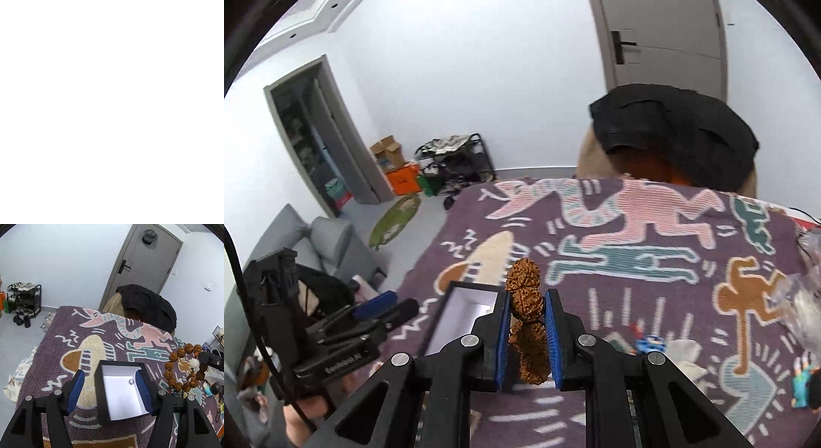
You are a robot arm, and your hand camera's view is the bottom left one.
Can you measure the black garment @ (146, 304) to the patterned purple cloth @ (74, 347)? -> ~534 millimeters
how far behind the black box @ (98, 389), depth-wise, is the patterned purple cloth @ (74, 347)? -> ~91 millimeters
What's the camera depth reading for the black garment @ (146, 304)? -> ~630 millimeters
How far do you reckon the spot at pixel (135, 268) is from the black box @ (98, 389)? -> ~1652 millimeters
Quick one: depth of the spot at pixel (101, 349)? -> ~302 millimeters
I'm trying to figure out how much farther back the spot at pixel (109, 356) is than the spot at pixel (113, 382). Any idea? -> ~63 millimeters
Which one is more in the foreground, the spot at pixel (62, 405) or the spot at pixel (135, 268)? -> the spot at pixel (62, 405)
